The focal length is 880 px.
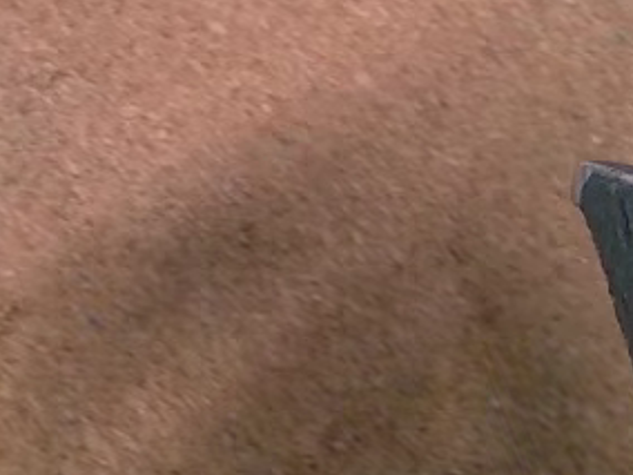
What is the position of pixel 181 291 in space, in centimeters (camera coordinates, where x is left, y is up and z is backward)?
(2.7, -1.1, -17.7)

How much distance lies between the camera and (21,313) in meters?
0.17

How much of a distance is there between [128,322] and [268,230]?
3.5cm

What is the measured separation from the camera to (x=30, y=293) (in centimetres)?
17.4

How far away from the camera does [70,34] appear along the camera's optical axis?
0.692ft

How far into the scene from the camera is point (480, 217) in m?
0.19

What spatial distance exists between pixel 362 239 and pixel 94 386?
62 millimetres

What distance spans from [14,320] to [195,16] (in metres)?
0.09

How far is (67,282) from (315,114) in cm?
6.9

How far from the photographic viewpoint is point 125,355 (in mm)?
170

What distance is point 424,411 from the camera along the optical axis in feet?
0.55

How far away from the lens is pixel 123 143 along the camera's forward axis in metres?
0.20

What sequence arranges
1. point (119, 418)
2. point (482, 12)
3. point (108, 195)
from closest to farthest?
point (119, 418), point (108, 195), point (482, 12)

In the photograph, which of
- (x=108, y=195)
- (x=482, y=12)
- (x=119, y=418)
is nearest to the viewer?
(x=119, y=418)

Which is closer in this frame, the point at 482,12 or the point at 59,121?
the point at 59,121

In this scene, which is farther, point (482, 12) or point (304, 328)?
point (482, 12)

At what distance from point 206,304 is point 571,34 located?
115mm

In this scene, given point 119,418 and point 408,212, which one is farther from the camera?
point 408,212

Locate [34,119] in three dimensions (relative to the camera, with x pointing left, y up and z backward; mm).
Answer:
(66, 27, -197)

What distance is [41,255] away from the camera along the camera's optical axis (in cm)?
17.9

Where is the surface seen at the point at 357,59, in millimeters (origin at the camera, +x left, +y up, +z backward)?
(-10, 43, -213)

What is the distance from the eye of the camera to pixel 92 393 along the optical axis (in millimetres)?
165
